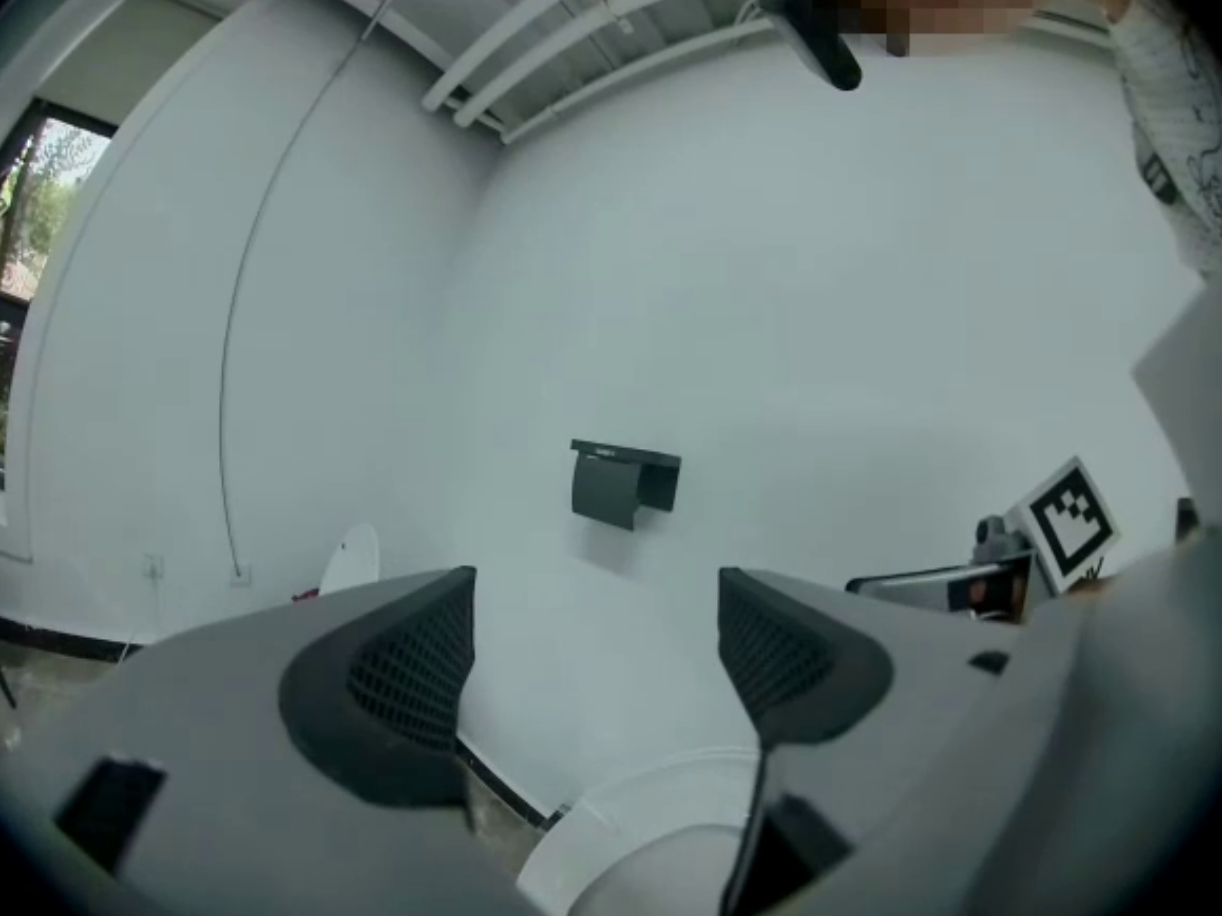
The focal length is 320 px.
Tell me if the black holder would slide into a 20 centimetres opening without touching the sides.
Yes.
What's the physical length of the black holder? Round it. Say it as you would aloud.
Eighteen centimetres.
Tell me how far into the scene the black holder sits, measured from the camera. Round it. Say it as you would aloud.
Fifty centimetres.
